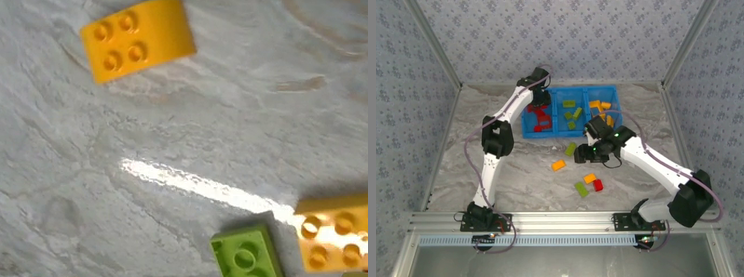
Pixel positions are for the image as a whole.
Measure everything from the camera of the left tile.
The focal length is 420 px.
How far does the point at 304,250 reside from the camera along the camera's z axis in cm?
20.6

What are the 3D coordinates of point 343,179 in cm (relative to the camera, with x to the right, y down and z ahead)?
(8.1, 2.1, 21.0)

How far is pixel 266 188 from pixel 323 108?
0.175 feet

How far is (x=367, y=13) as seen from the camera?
18.9 cm

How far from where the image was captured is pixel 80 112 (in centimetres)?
26.6

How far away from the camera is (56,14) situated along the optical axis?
0.26 metres

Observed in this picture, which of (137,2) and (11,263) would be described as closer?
(137,2)

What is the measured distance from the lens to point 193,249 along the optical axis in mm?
255

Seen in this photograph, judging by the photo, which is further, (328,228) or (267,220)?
(267,220)

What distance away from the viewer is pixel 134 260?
274 mm

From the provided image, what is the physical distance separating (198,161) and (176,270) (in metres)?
0.07

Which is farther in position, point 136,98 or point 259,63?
point 136,98

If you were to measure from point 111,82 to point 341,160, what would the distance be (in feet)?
0.45

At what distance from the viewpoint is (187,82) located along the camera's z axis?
9.16 inches

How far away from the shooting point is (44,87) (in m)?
0.27

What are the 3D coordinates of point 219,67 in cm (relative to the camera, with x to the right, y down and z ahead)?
(1.9, -3.8, 22.3)

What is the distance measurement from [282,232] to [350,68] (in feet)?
0.31

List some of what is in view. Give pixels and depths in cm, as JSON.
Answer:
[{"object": "orange lego", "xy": [351, 234], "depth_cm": 19.5}]
